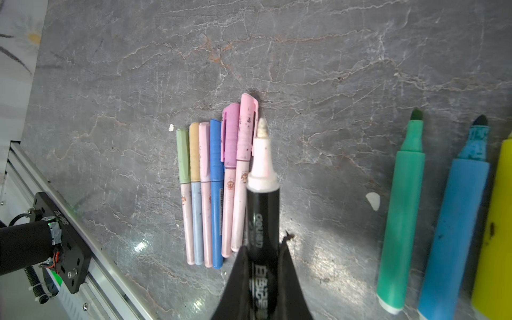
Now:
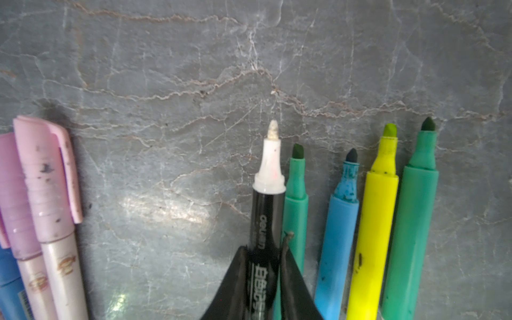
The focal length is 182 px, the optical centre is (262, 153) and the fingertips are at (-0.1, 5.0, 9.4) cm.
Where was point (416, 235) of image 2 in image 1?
out of view
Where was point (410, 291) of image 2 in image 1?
out of view
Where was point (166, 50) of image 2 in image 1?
[319, 55]
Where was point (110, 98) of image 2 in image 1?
[283, 85]
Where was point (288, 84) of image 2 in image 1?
[410, 67]
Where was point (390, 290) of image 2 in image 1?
out of view
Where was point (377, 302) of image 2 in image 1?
out of view
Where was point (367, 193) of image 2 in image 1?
[503, 160]
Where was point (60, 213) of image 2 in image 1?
[248, 145]
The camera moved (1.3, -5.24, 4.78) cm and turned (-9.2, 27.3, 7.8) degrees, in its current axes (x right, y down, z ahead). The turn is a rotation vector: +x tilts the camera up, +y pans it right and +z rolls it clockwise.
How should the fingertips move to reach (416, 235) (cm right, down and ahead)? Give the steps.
Same point in image 1: out of view, so can't triangulate
Estimated depth ≈ 10.0 cm
Right of the camera ≈ 8.5 cm
Down from the camera ≈ 4.2 cm
From the fingertips = (right, down, depth) - fingertips = (8.5, 4.2, 10.0) - (-0.1, 5.0, 9.4) = (8.6, -0.8, 0.6) cm
Between the fingers? no
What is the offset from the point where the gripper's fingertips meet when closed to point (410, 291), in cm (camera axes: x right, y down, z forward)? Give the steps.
Same point in image 1: out of view, so can't triangulate
Estimated depth ≈ 10.4 cm
Right of the camera ≈ 8.4 cm
Down from the camera ≈ 7.5 cm
From the fingertips = (right, down, depth) - fingertips = (8.4, 7.5, 10.4) - (-0.1, 5.0, 9.4) = (8.5, 2.5, 1.0) cm
Between the fingers? no
